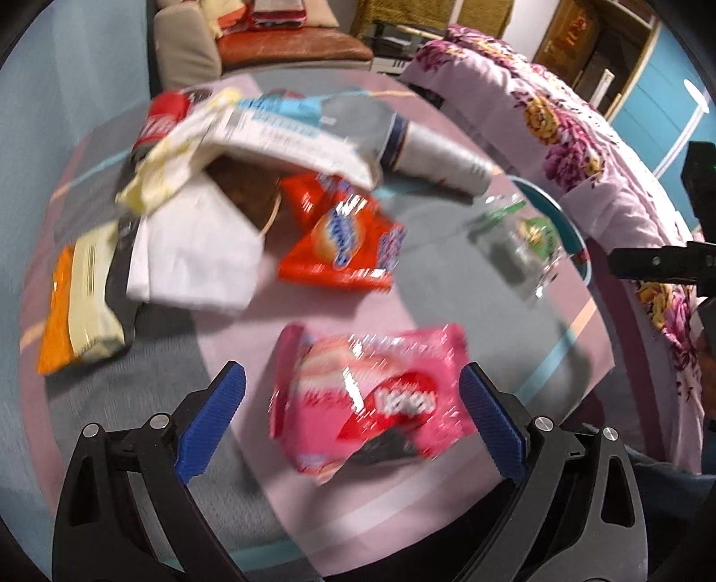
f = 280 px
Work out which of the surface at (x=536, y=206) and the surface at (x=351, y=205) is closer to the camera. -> The surface at (x=351, y=205).
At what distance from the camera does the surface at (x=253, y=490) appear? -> About 11.5 cm.
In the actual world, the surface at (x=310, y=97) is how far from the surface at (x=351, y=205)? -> About 27.1 cm.
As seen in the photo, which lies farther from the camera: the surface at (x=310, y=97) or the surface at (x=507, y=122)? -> The surface at (x=507, y=122).
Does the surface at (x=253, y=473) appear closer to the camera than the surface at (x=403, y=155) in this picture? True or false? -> True.
